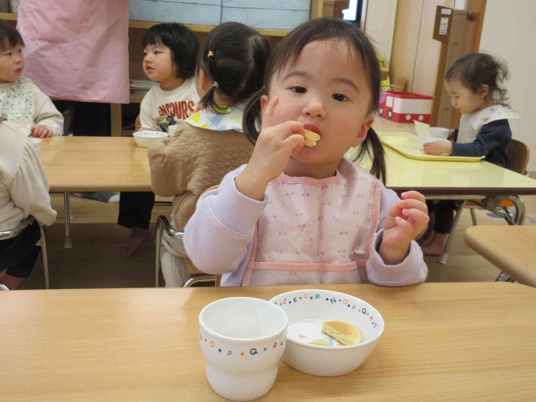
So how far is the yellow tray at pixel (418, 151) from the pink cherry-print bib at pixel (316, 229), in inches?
32.9 in
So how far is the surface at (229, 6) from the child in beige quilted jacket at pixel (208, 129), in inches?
44.3 in
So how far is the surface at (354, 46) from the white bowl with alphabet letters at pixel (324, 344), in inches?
17.1 in
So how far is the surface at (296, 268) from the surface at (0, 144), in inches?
24.4 in
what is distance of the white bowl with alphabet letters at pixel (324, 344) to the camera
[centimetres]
82.9 cm
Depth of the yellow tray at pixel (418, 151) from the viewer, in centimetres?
182.8 cm
